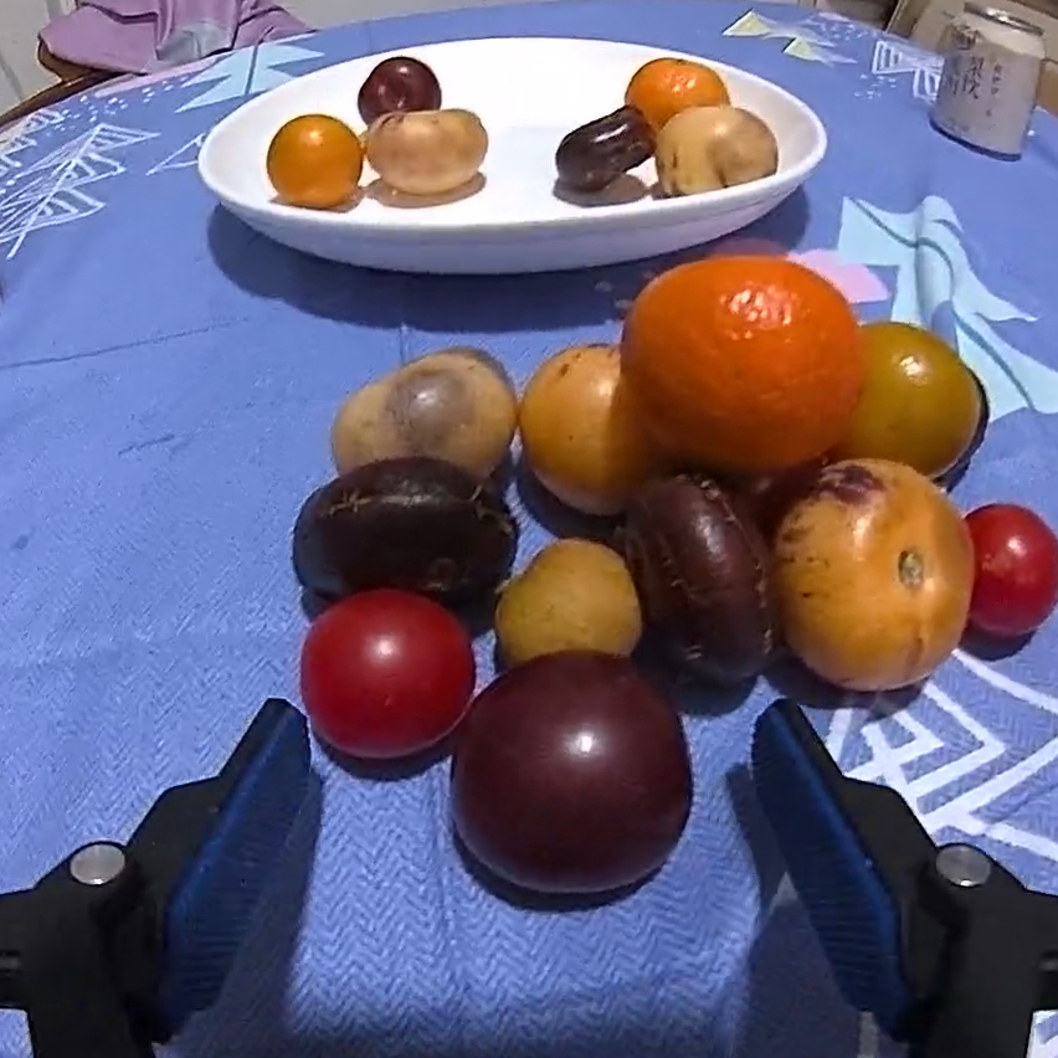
Query: If the photo were rotated 90 degrees clockwise, which would be further right: the dark brown fruit near 570,775 or the big orange near 741,365? Format: JSON
Result: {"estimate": "the big orange"}
Query: Suppose two grippers wait at opposite side edges of the image. Which one, right or left, has the shorter reach to the big orange near 741,365? Format: JSON
Result: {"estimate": "right"}
Query: In the image, which direction should the small red tomato near 384,668 be nudged to increase its distance from the dark brown fruit near 570,775, left or right? Format: JSON
Result: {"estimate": "left"}
Query: Counting objects from the left edge of the photo, would the dark brown fruit near 570,775 be counted before the big orange near 741,365? Format: JSON
Result: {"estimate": "yes"}
